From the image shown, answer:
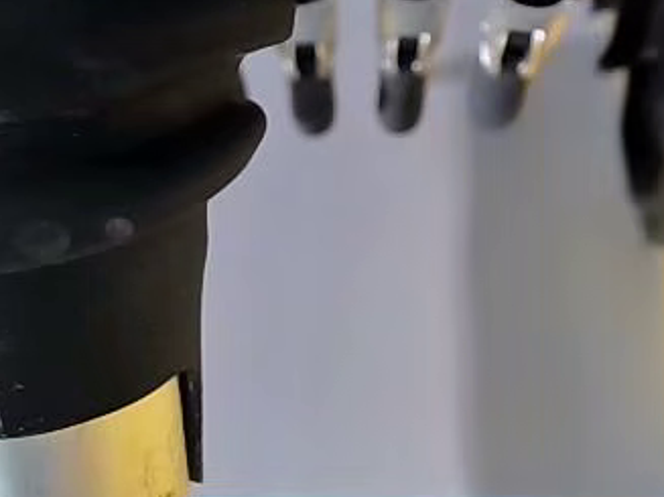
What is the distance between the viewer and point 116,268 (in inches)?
3.01

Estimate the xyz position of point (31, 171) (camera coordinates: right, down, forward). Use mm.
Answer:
(-30, -8, 61)

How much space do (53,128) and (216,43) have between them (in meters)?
0.02

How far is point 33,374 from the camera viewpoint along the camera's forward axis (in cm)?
7.9

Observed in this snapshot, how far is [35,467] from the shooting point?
0.294ft

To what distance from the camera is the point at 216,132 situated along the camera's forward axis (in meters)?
0.07

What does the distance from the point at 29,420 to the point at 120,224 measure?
35 millimetres

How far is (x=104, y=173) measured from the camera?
0.06 m

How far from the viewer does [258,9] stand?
0.07 m

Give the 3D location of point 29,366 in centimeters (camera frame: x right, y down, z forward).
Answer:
(-3.8, 1.5, 7.8)

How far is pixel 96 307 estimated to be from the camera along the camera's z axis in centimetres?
7.8

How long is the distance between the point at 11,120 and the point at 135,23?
0.01 m

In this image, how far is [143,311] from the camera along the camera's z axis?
8.2 centimetres

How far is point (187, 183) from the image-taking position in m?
0.07

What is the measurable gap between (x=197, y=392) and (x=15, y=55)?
0.202ft

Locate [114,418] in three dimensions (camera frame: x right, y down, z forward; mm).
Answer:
(-31, 24, 88)
